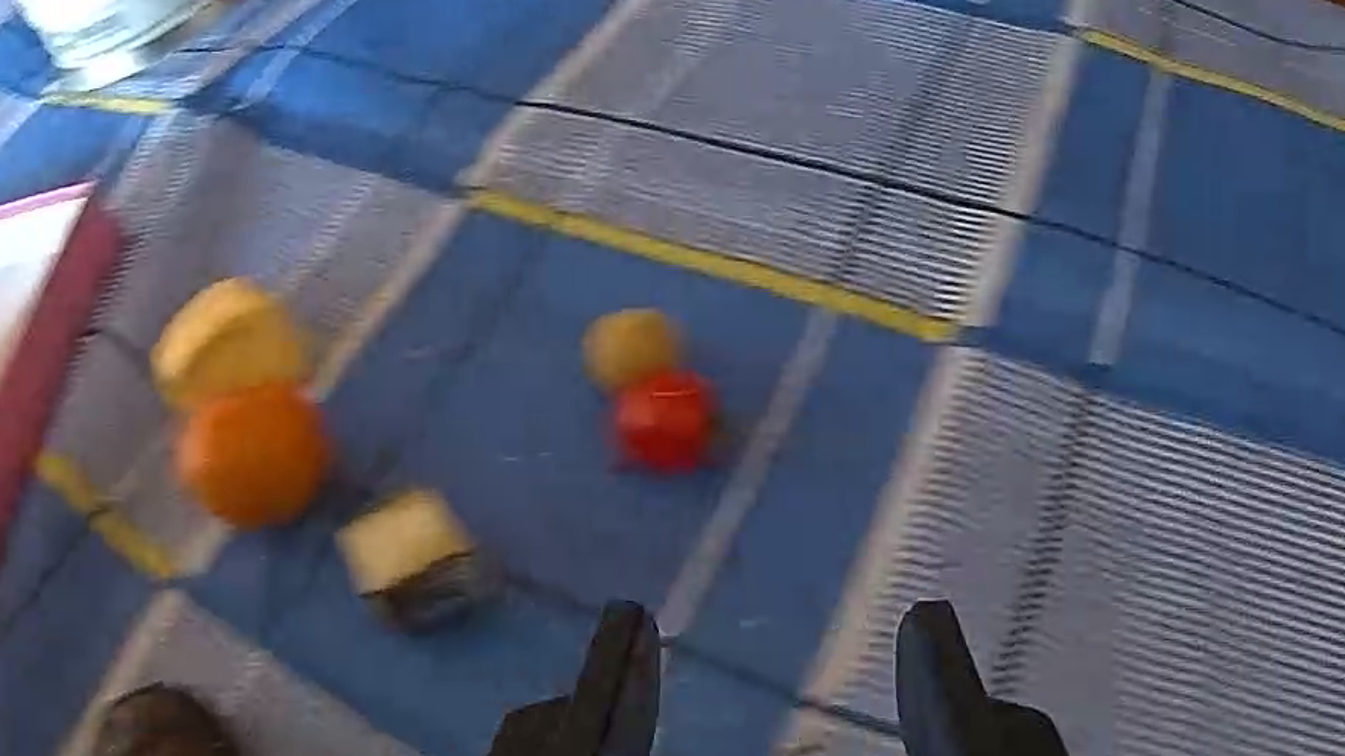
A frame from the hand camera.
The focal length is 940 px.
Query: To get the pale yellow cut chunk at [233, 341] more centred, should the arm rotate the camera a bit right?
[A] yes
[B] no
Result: B
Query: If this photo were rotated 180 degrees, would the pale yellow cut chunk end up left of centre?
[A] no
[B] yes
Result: A
